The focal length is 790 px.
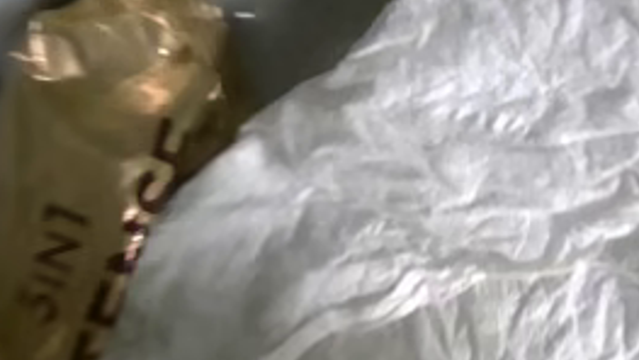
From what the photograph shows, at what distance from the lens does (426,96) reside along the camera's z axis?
0.11 meters

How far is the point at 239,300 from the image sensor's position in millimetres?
117

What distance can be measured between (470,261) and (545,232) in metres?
0.01

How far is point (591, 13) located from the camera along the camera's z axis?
0.322 feet

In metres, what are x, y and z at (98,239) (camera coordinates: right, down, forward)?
(-0.032, 0.009, 0.116)

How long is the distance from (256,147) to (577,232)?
4.7 cm

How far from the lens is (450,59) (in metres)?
0.10

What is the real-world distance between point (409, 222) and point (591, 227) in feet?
0.08

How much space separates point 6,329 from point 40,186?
23mm

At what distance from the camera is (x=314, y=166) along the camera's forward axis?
11.3 cm

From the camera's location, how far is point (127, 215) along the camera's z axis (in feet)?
0.38

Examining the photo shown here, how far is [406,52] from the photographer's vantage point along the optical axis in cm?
10.5

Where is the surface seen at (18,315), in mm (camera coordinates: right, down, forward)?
(-46, 21, 119)

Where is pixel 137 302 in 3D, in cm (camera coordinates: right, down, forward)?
(-2.8, 1.9, 11.9)

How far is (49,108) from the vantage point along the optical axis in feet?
0.38

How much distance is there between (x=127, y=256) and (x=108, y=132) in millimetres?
18

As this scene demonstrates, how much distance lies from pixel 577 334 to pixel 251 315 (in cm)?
4.7

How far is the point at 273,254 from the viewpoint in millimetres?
117
